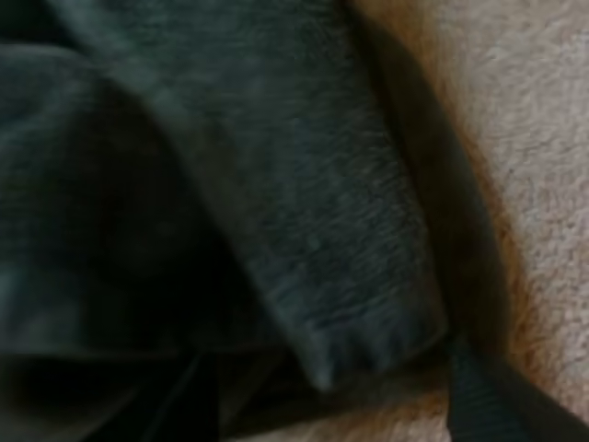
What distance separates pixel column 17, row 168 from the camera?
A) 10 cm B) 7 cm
A)
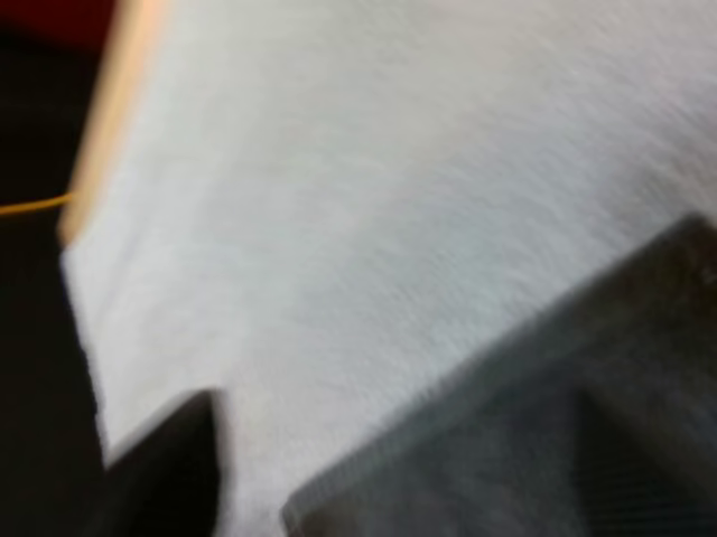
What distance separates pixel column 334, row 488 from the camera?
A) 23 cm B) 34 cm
B)
